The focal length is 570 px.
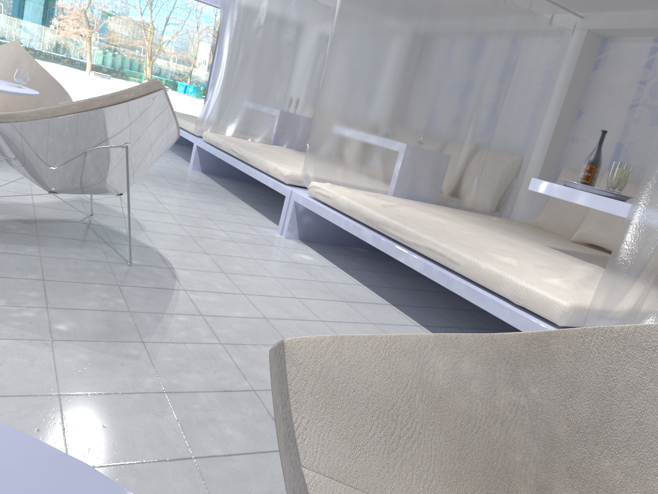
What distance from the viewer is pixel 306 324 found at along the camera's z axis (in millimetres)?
2208

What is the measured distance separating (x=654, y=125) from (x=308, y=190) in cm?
242

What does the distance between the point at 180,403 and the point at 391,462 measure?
0.82m

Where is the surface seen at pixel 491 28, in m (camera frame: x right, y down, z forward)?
(1.12, -1.50, 3.91)

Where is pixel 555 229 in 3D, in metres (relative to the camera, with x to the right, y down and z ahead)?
(1.62, -0.12, 4.07)

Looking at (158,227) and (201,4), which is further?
(201,4)

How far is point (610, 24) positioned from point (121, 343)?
4.00m

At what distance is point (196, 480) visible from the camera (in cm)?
117

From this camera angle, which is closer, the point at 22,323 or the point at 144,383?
the point at 144,383

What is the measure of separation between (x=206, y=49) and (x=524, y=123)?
6.82 m

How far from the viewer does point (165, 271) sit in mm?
2397

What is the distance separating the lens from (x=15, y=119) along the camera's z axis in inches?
80.9

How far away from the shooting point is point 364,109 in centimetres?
362

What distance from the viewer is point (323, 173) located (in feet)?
11.8

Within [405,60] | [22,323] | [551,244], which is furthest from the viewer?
[405,60]

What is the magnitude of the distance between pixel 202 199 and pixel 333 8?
2689 mm

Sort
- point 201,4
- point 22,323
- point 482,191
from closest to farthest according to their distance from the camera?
point 22,323 → point 482,191 → point 201,4

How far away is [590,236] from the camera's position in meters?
3.74

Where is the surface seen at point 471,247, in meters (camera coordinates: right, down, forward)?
(0.62, 0.00, 2.47)

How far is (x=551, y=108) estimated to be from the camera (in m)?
4.42

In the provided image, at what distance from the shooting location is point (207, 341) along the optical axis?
1.83 metres

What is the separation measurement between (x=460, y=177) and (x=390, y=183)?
63 centimetres

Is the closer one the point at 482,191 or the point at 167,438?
the point at 167,438
